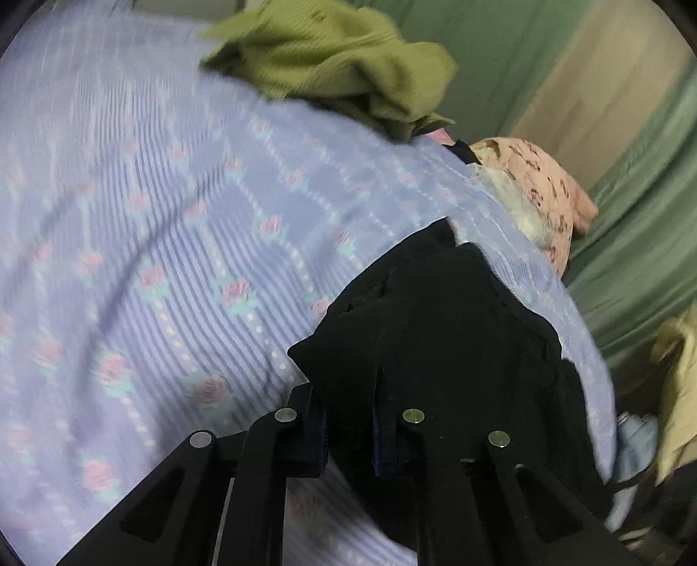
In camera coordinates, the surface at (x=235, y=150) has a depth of 9.6 inches.
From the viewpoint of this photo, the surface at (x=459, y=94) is 37.8 inches away.
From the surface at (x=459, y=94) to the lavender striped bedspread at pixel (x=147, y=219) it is 50.8 inches.
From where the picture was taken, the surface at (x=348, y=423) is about 3.3 inches away.
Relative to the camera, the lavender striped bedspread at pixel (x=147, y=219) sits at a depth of 6.7 inches.
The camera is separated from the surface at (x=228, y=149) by 9.5 inches.
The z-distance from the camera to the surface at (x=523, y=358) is 8.4 inches.
